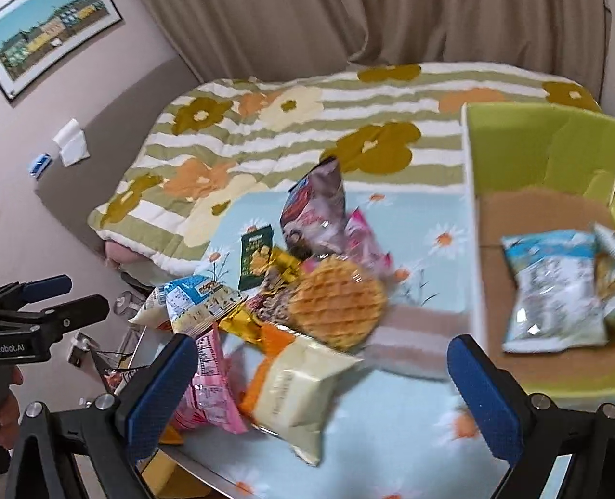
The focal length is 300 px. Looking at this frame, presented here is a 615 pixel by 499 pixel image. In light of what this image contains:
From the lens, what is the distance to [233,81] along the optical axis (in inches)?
55.58

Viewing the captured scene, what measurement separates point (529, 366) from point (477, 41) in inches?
53.62

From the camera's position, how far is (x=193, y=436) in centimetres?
26.8

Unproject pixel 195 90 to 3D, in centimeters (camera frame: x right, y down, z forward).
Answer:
(-60.7, -84.8, 132.2)

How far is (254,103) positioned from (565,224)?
1.342 m

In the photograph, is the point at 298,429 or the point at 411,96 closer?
the point at 298,429

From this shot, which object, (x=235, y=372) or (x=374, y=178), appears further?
(x=374, y=178)

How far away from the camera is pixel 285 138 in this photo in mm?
976

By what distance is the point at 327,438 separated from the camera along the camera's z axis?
0.237 meters

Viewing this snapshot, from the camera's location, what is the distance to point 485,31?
32.85 inches

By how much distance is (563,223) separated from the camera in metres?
0.258

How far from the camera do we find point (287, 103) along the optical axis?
1.109 meters

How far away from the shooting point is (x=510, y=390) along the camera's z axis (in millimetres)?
63

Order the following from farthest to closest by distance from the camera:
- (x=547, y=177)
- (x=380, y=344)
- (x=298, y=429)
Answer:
(x=547, y=177) → (x=380, y=344) → (x=298, y=429)

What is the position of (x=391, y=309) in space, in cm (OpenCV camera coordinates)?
(8.0, 5.8, 26.9)

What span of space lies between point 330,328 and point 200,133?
113.9cm

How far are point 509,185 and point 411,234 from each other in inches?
6.12
